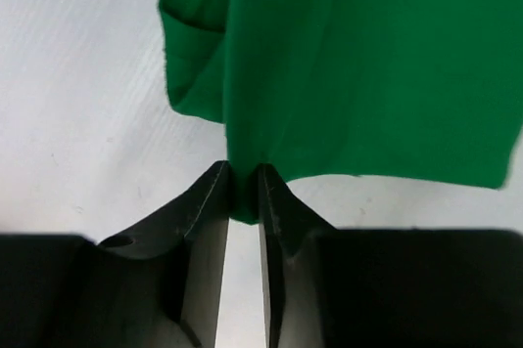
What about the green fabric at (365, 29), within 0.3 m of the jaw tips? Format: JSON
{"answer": true}
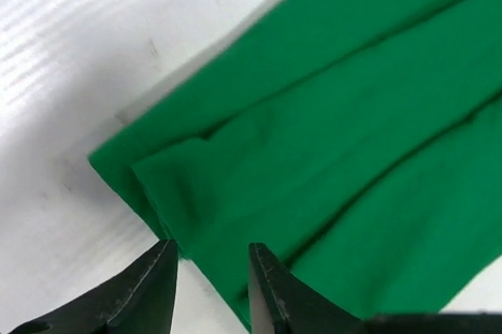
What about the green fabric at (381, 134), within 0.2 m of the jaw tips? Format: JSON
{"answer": true}
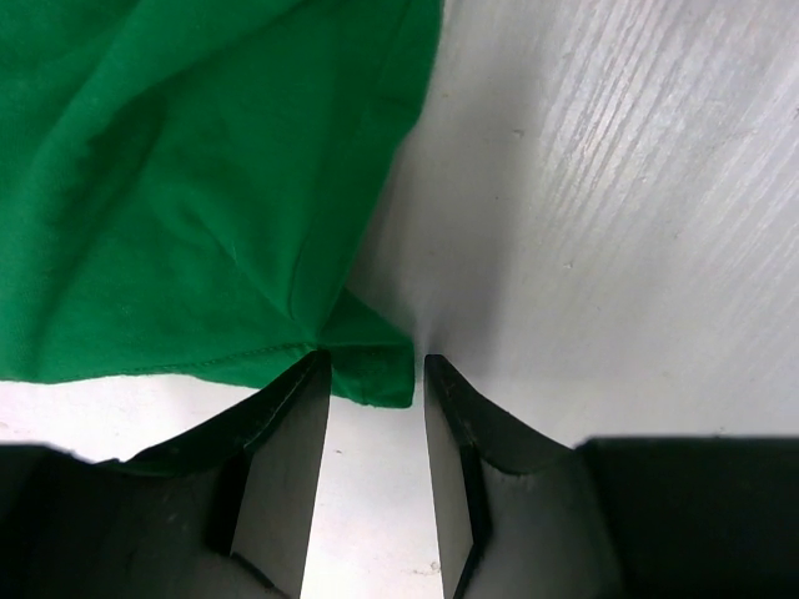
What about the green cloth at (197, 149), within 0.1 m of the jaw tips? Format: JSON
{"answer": true}
